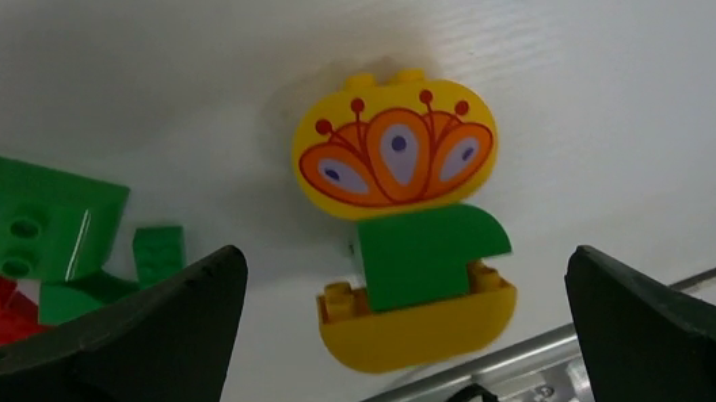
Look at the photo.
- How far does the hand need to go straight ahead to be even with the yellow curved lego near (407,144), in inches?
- approx. 1.2 in
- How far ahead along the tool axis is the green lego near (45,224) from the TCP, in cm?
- approx. 1.5 cm
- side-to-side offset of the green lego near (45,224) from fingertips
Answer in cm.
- 11.0 cm left
